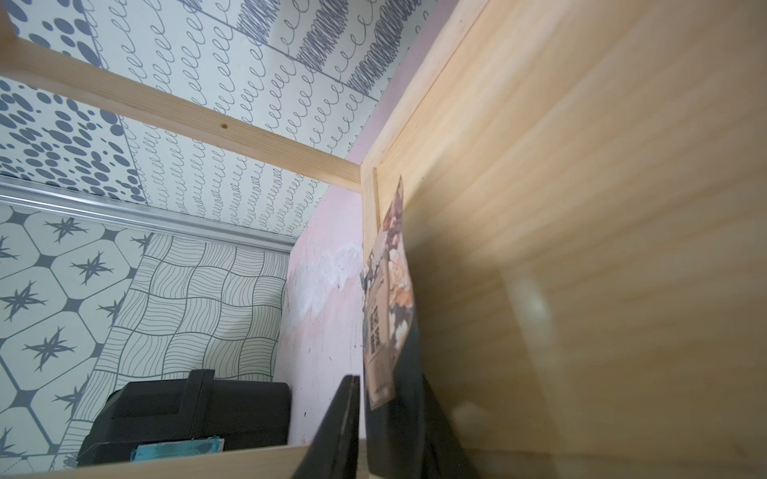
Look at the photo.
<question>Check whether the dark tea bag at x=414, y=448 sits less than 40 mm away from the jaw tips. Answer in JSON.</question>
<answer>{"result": true}</answer>
